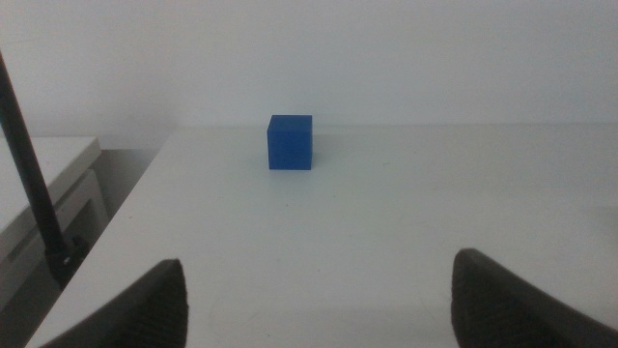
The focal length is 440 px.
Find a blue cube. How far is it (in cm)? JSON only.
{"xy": [289, 142], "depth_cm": 51.4}
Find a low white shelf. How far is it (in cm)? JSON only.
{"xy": [63, 161], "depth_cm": 55.5}
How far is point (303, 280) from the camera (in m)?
0.37
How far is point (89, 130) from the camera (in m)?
0.67
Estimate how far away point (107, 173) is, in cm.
70.4
